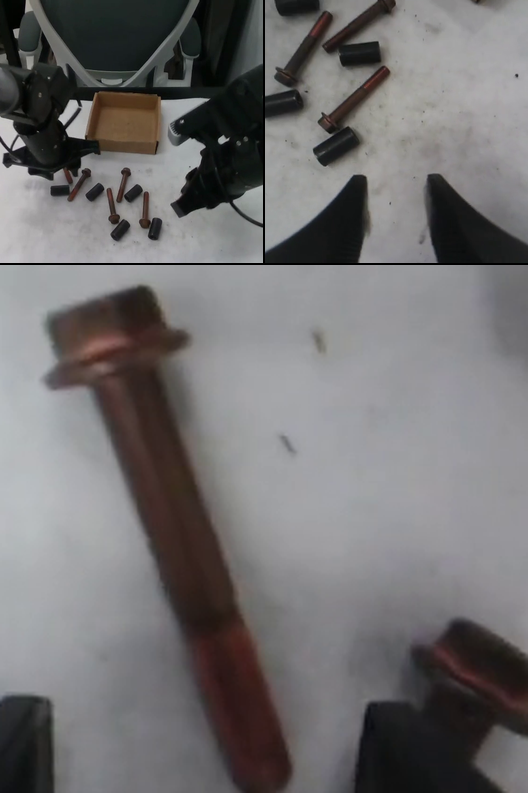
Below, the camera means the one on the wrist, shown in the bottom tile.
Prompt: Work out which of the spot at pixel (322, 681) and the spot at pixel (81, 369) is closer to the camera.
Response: spot at pixel (81, 369)

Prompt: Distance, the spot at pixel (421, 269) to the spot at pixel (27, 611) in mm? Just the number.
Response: 77

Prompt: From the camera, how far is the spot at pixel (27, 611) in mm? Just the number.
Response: 135

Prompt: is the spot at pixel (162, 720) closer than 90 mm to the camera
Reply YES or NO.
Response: NO.

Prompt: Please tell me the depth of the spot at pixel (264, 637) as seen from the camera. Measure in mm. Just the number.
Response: 143

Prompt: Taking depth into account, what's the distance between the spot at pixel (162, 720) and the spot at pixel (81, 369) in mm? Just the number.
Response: 56

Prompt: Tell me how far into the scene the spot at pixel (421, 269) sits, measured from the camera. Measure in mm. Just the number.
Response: 140

